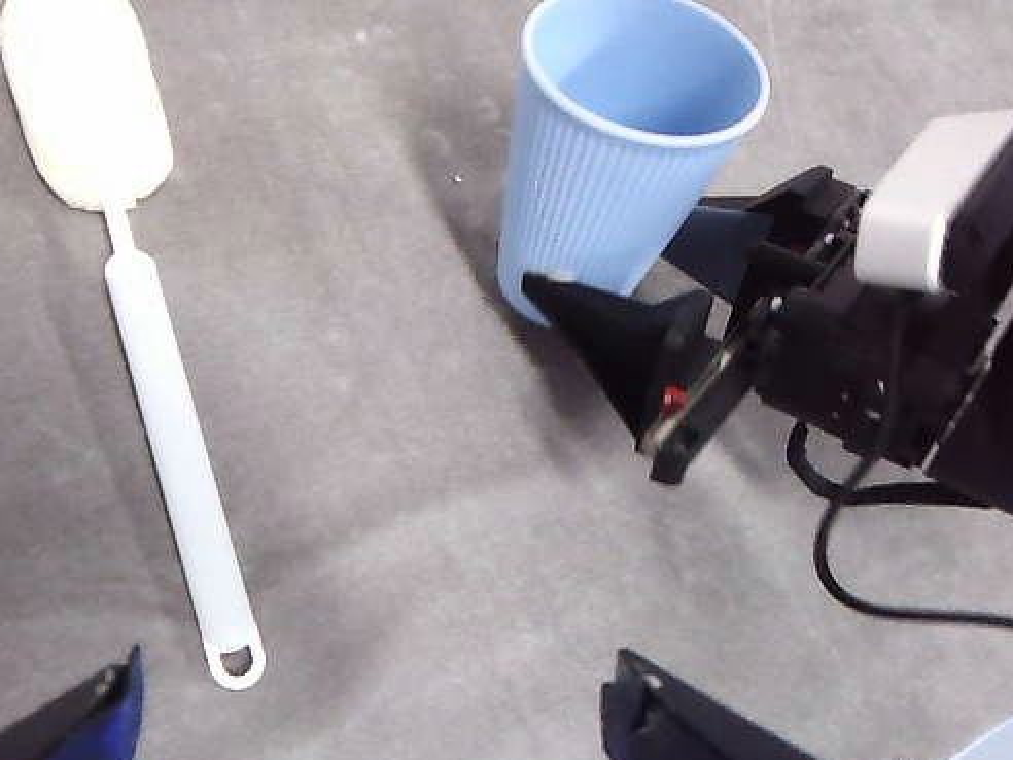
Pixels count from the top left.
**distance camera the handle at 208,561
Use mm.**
about 322 millimeters

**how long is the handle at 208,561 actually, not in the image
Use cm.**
about 16.8 centimeters

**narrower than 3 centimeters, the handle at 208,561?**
yes

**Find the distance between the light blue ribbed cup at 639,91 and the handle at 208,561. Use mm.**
about 240 millimeters

